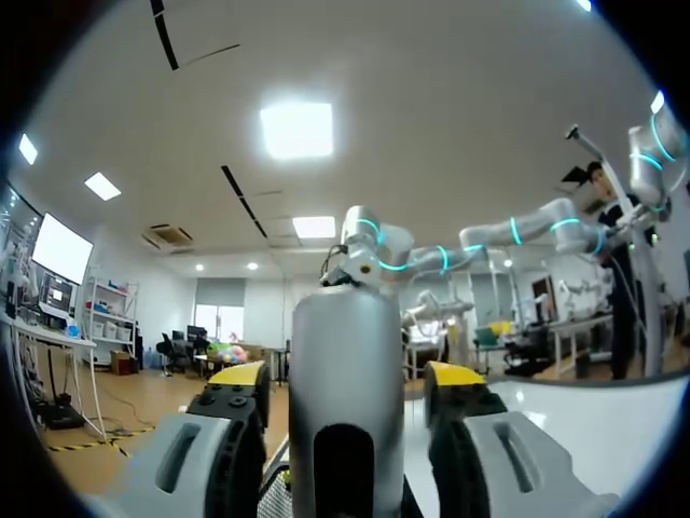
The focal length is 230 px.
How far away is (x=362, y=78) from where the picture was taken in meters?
1.288

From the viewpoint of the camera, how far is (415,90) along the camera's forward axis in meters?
1.366

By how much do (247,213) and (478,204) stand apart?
3.306 m

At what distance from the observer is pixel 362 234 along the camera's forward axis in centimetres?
56.9

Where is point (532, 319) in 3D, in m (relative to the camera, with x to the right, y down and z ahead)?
(4.114, 1.200, 3.876)

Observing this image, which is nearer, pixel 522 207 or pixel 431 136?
pixel 431 136

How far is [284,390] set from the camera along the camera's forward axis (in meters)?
3.585

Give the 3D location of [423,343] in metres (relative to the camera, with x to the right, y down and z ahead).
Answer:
(1.563, 1.650, 4.559)

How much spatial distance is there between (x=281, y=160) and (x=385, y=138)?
3.436 ft

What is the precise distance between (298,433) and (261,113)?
78.56 inches

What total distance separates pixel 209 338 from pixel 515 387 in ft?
18.545

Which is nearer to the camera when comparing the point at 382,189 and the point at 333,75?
the point at 333,75

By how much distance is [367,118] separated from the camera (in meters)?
1.669

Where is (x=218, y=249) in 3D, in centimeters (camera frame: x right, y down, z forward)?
(-255.2, -33.3, 388.4)

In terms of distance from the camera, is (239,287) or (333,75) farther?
(239,287)

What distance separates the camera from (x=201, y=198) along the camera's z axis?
2.397 metres

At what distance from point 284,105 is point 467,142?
1.770 meters

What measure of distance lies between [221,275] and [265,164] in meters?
3.804

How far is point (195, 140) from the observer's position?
5.142 feet

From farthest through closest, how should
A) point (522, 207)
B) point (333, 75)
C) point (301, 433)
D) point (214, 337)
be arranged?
point (214, 337), point (522, 207), point (333, 75), point (301, 433)

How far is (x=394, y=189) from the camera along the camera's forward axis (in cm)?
264.5

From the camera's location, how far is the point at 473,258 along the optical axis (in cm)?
73.2

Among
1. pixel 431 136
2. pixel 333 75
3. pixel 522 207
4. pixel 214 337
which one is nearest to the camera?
pixel 333 75
